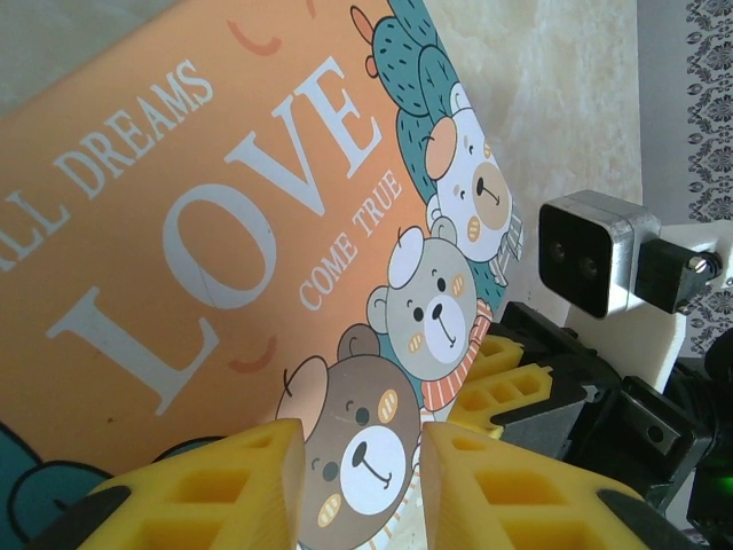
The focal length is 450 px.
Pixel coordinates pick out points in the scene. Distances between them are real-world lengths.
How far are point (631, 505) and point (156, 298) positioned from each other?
0.265ft

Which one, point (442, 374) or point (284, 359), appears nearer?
point (284, 359)

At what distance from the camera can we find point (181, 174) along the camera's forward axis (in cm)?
8.3

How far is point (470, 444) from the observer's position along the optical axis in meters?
0.080

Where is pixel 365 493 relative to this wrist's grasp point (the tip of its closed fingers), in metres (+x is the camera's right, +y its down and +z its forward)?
(0.001, 0.022, 0.025)

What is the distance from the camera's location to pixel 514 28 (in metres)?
0.318

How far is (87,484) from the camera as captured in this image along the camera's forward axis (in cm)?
7.3

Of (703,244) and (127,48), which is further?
(703,244)

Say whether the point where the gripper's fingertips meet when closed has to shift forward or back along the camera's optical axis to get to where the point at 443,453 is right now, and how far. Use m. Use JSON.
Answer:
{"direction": "back", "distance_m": 0.018}

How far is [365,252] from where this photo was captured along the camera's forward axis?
0.118 meters

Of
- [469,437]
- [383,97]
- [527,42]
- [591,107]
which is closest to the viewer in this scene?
[469,437]

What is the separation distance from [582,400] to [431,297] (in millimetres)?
75

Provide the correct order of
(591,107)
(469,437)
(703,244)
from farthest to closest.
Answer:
(591,107) → (703,244) → (469,437)

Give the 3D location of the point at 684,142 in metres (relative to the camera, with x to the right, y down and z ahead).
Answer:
(0.411, -0.172, 0.562)

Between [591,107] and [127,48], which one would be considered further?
[591,107]

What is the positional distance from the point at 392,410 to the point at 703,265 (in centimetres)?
11.5

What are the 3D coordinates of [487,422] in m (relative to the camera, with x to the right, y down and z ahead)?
(0.044, 0.049, 0.155)

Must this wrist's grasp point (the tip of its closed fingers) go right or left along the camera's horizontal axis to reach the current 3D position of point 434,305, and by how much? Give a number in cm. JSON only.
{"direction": "right", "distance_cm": 2.2}

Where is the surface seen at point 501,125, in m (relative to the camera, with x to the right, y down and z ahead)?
(0.097, -0.105, 0.307)

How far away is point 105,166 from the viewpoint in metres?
0.075

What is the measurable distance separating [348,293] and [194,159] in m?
0.048

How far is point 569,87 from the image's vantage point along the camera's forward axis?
0.388m

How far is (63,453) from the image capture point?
71 mm

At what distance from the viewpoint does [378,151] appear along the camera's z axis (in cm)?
12.0

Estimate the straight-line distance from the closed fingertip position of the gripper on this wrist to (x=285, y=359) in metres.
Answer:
0.025

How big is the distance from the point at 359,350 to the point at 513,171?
0.251 meters
